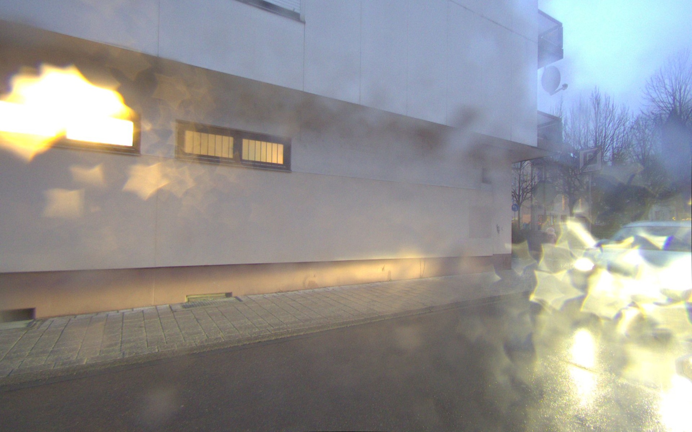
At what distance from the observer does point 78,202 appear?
5.58 meters

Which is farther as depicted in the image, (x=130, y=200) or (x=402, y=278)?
(x=402, y=278)

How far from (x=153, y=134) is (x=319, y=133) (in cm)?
323

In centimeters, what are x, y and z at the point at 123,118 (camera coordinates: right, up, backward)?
(-379, 162, -597)

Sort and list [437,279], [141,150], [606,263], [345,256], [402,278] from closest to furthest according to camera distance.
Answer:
[141,150]
[606,263]
[345,256]
[402,278]
[437,279]

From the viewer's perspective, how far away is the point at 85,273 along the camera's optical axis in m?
5.64

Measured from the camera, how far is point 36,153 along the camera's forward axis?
17.5 feet

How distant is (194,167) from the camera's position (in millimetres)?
6472

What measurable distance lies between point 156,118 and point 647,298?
29.6ft

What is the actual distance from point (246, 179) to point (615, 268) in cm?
710

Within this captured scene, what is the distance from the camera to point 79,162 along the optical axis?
5593 millimetres

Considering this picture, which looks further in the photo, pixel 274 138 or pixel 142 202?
pixel 274 138

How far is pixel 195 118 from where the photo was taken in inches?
256

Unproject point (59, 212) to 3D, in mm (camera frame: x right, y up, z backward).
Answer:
(-4441, 93, -5447)

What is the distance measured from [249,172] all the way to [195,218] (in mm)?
1322

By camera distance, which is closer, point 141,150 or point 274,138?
point 141,150

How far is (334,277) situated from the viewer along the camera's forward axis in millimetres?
8006

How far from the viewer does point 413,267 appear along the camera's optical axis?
365 inches

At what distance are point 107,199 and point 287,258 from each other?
3280 millimetres

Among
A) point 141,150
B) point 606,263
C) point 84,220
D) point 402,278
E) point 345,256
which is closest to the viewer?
point 84,220

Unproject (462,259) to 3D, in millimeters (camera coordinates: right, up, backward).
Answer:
(3293, -1128, -10241)

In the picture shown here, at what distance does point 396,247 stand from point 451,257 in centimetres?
199

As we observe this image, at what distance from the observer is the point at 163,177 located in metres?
6.19
